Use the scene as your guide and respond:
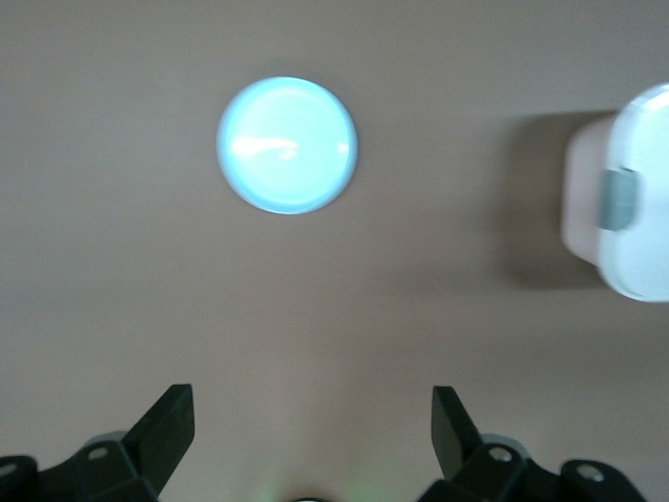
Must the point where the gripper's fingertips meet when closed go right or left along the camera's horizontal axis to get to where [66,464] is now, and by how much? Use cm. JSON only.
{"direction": "left", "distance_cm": 6.1}

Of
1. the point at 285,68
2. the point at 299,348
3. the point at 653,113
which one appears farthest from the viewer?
the point at 299,348

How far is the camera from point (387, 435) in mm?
676

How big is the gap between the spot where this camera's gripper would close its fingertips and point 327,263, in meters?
0.455

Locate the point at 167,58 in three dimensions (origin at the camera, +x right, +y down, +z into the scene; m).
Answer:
(-0.237, -0.275, 0.560)

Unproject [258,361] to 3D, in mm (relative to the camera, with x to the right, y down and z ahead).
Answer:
(-127, 170, 651)

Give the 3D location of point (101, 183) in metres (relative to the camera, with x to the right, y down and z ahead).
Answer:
(-0.350, -0.107, 0.596)

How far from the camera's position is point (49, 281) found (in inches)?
24.71

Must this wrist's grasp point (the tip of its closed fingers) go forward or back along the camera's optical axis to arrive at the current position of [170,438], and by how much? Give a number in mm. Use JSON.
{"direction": "back", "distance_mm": 32}

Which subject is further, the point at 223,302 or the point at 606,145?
the point at 223,302

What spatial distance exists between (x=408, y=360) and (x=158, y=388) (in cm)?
41.2

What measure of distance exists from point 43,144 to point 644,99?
0.770 m

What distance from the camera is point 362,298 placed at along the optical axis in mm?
628

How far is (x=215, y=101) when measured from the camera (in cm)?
57.1

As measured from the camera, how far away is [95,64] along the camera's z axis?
0.562 meters

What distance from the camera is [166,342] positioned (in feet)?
2.119

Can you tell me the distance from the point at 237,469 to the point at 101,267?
0.405m

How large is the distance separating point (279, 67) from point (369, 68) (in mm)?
125

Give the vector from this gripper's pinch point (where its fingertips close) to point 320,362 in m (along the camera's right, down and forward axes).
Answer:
(-0.018, 0.109, 0.486)

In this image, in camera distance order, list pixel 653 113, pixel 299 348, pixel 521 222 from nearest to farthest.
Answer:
pixel 653 113 < pixel 521 222 < pixel 299 348

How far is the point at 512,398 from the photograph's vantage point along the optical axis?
0.660 meters

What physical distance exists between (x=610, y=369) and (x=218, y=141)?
2.317ft

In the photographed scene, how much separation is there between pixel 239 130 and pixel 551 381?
62.1cm

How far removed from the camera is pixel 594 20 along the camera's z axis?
21.39 inches

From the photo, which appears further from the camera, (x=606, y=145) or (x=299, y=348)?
(x=299, y=348)

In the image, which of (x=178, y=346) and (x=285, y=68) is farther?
(x=178, y=346)

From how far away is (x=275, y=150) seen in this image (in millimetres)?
577
